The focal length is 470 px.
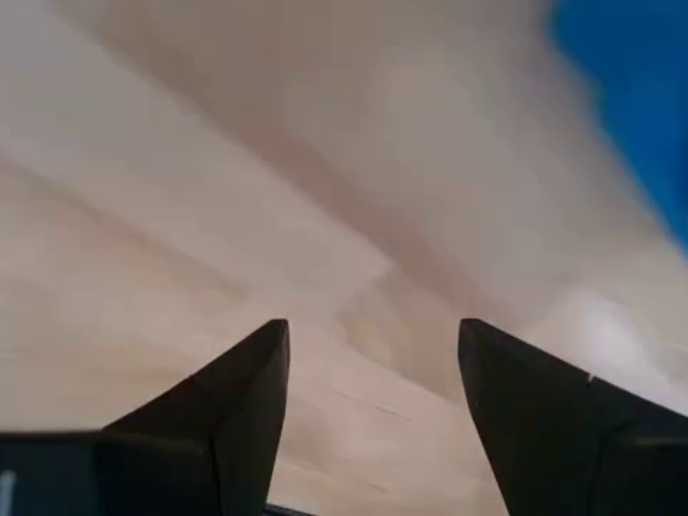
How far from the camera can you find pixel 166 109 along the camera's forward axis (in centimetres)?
12.7

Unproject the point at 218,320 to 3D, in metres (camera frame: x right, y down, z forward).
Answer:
(-0.050, 0.025, 0.185)

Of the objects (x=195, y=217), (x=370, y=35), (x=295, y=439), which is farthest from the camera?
(x=295, y=439)

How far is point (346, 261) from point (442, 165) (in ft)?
0.162

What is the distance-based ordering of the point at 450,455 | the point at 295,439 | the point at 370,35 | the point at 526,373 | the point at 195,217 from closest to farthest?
the point at 526,373
the point at 370,35
the point at 195,217
the point at 295,439
the point at 450,455

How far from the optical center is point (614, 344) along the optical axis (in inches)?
9.28

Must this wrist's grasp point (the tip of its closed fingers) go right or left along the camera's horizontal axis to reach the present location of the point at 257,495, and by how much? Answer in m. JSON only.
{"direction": "left", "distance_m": 0.023}

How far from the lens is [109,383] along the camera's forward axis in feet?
0.665

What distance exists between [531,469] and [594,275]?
147 mm

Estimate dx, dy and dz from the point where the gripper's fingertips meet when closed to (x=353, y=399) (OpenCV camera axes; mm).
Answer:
(-3, 52, 128)

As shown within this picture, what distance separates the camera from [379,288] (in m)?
0.186

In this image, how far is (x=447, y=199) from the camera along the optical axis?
0.162 metres

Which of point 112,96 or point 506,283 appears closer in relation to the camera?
point 112,96

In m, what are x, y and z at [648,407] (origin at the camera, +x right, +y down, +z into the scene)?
(0.042, 0.021, 0.065)

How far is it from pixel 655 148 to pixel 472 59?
2.94 inches

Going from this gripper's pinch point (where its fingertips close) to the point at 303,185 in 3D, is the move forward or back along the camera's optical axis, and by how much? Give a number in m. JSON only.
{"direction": "forward", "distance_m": 0.040}

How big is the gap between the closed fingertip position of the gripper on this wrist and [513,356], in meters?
0.035

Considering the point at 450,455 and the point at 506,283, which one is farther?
the point at 450,455

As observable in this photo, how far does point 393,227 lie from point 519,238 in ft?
0.167

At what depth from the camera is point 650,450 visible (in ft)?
0.168

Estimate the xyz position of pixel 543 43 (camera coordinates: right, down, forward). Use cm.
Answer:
(5.6, -6.0, 13.0)

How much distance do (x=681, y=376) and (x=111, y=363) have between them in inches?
11.96

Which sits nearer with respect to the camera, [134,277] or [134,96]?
[134,96]

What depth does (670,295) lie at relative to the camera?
215 millimetres

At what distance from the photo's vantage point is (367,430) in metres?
0.260

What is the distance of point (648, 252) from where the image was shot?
0.636 feet

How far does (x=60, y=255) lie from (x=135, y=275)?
0.081ft
